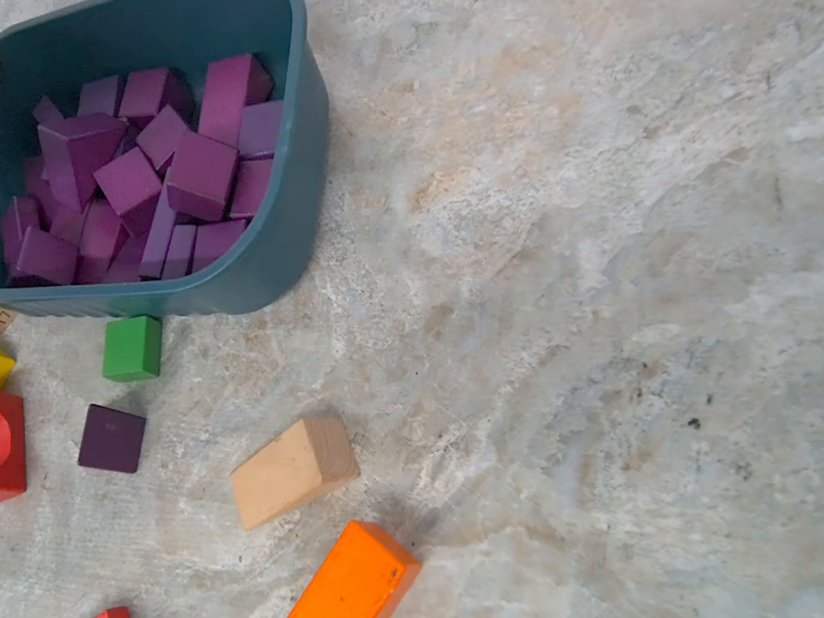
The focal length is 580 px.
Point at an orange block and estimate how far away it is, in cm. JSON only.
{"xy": [362, 581], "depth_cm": 24.4}
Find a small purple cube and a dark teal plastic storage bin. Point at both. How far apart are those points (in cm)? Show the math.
Small purple cube: at (202, 166), depth ~ 29.8 cm
Dark teal plastic storage bin: at (225, 8), depth ~ 30.1 cm
Difference across the image ~ 7.8 cm
Depth difference = 30.1 - 29.8 = 0.3 cm
Distance = sqrt(difference across the image**2 + depth difference**2) = sqrt(7.8**2 + 0.3**2) = 7.8 cm
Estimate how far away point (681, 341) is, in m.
0.244
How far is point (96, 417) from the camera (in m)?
0.320
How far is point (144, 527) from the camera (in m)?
0.324
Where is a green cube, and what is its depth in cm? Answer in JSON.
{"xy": [128, 336], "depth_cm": 33.8}
